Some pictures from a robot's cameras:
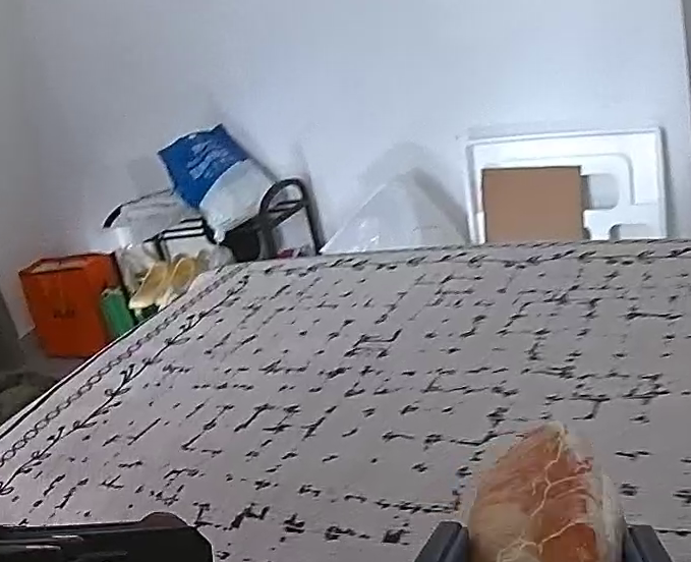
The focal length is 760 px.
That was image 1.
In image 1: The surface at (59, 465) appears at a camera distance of sixteen inches.
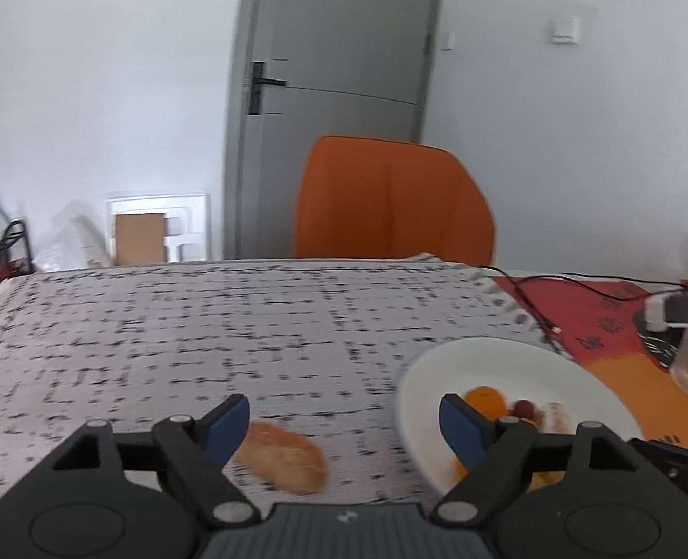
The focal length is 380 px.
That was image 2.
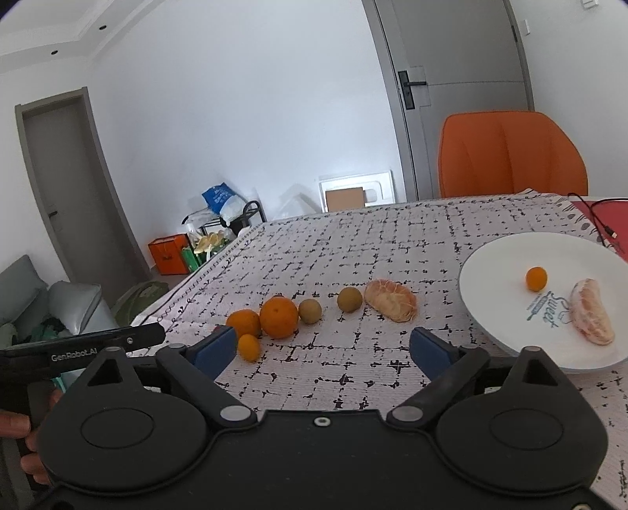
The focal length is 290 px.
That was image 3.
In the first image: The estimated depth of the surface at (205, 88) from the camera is eighty-three inches.
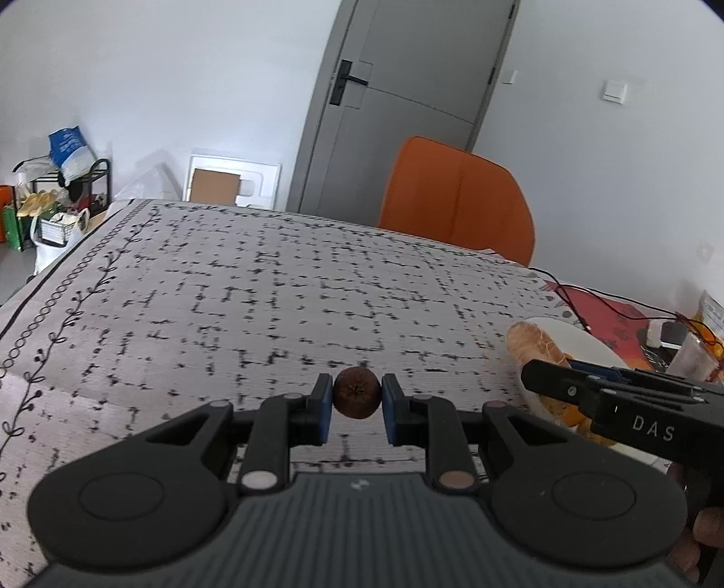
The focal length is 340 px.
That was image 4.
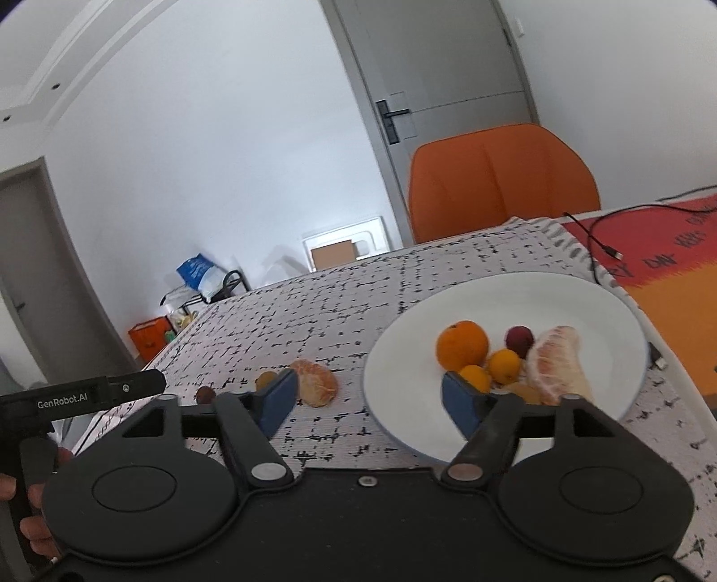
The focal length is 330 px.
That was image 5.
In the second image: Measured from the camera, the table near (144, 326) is thirteen inches away.
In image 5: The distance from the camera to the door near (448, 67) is fifty-three inches.
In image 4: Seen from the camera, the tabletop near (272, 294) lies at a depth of twelve inches.
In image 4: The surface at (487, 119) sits sixty inches from the camera.
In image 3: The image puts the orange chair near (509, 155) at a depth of twenty-seven inches.
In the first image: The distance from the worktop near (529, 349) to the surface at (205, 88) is seventy-five inches.
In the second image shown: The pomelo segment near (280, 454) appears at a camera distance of eight inches.
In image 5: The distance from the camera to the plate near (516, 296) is eleven inches.
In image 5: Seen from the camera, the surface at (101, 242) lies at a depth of seventy-nine inches.
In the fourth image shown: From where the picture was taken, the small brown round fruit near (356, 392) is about five inches away.
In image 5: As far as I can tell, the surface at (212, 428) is three inches from the camera.
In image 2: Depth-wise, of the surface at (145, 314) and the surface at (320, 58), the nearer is the surface at (145, 314).
